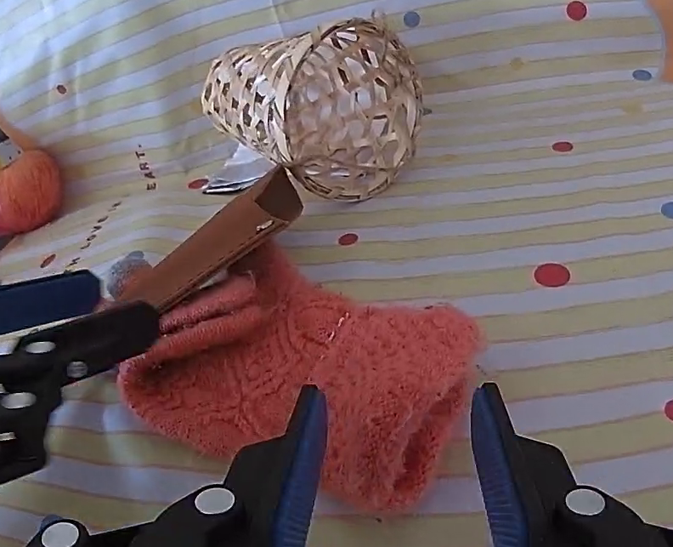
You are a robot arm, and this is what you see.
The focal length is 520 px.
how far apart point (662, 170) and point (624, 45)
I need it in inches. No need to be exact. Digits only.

6

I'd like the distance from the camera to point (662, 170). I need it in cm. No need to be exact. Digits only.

24

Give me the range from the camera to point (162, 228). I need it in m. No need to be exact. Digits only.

0.31

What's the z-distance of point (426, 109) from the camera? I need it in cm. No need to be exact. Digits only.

36

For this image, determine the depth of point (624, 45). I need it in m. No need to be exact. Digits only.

0.32

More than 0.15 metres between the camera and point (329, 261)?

Yep

